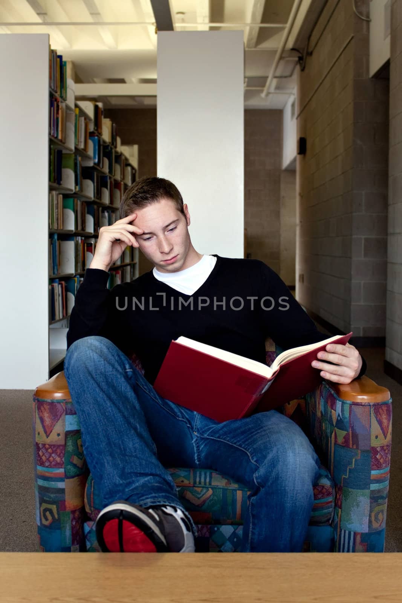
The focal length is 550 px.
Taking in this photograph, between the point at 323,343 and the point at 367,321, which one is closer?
the point at 323,343

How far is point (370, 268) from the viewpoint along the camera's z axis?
503 centimetres

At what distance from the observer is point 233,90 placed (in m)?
3.48

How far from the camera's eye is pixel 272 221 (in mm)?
11352

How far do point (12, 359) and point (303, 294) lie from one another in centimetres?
521

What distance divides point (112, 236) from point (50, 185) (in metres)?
2.43

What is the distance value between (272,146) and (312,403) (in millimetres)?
10267

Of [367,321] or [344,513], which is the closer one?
[344,513]

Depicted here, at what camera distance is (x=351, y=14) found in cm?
499

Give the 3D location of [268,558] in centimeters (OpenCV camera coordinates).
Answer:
(10, 40, 85)

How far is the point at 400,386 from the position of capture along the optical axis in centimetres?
362

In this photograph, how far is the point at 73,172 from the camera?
4156 mm

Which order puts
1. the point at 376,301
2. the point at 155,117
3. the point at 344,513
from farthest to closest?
the point at 155,117
the point at 376,301
the point at 344,513

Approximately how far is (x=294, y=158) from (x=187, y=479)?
8967 mm

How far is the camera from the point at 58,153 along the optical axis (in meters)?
3.91

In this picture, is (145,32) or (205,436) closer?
(205,436)

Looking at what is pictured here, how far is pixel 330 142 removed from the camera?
5957 millimetres

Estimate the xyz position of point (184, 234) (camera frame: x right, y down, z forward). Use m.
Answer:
(-0.05, -0.19, 1.56)

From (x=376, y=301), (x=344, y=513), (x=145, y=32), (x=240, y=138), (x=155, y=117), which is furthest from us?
(x=155, y=117)

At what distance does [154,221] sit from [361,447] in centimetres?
80

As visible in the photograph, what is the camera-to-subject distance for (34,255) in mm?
3535

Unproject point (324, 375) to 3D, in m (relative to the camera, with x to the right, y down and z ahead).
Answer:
(0.28, 0.17, 1.26)

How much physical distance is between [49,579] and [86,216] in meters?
4.13
